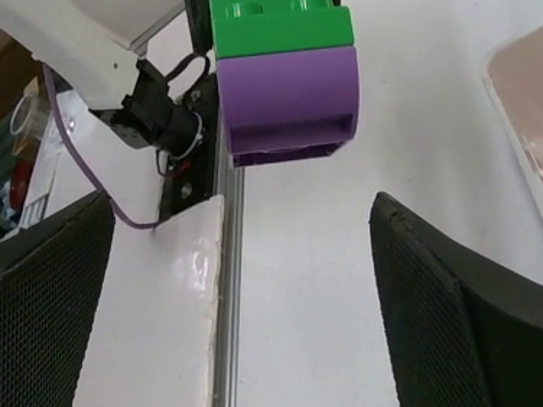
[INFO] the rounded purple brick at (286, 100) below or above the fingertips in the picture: above
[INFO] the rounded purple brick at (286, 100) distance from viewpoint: 5.1 in
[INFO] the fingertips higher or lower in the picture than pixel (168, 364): higher
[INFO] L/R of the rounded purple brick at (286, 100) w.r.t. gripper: right
